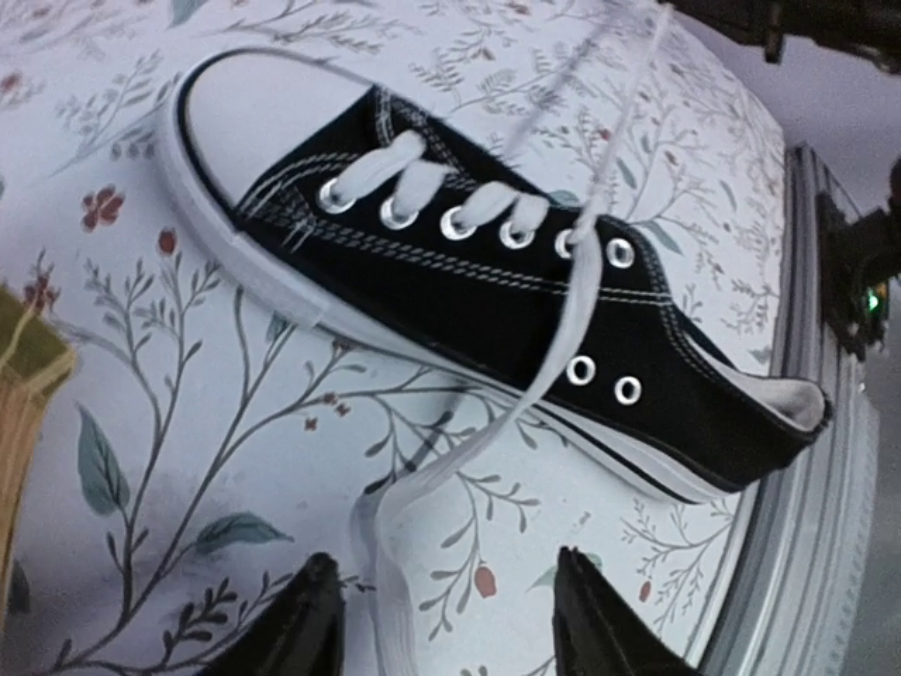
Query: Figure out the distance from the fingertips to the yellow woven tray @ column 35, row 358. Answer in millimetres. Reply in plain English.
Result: The yellow woven tray @ column 35, row 358 sits 106 mm from the gripper's fingertips.
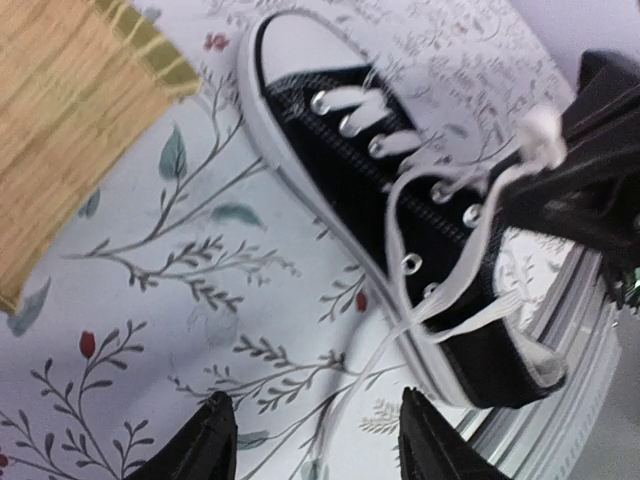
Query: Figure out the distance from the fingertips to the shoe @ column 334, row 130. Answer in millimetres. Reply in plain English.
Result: The shoe @ column 334, row 130 sits 114 mm from the gripper's fingertips.
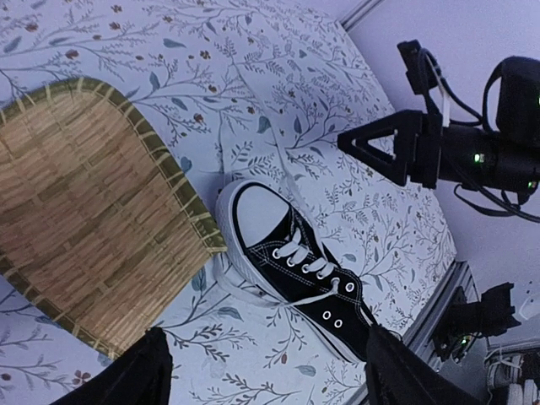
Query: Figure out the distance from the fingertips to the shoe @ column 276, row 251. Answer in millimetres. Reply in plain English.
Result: The shoe @ column 276, row 251 sits 156 mm from the gripper's fingertips.
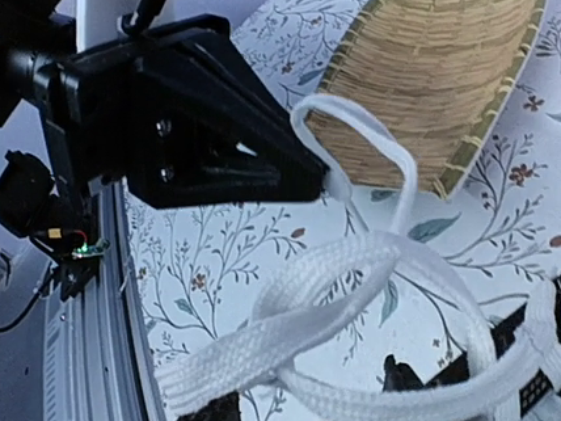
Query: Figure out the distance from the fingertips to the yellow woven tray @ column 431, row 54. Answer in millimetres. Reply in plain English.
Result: The yellow woven tray @ column 431, row 54 sits 271 mm from the gripper's fingertips.
